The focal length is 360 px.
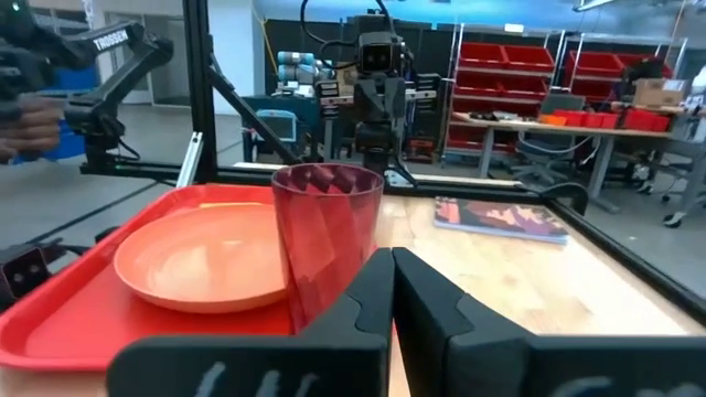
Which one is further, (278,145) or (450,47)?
(450,47)

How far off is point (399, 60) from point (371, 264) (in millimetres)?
477

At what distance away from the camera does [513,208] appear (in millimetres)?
680

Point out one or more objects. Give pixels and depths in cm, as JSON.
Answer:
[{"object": "cup", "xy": [327, 232], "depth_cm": 25.2}]

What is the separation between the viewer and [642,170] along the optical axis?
11.963 ft

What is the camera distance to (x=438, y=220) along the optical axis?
60.6 centimetres

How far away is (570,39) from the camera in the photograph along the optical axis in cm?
392.9

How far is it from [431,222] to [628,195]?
12.499 feet

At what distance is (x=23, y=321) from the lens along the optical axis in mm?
309

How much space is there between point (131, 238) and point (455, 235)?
1.456ft

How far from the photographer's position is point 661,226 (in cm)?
274.5

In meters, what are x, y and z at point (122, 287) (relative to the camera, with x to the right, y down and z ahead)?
(-0.251, 0.094, 0.382)

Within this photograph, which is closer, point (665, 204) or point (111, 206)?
point (111, 206)

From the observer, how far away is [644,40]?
12.912 feet

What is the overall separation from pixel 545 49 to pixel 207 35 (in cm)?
422.1

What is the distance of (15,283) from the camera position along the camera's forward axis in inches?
13.45

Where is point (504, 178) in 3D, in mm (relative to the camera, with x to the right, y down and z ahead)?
(1514, -223, 3597)

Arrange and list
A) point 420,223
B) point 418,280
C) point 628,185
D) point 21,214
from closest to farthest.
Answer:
1. point 418,280
2. point 420,223
3. point 21,214
4. point 628,185
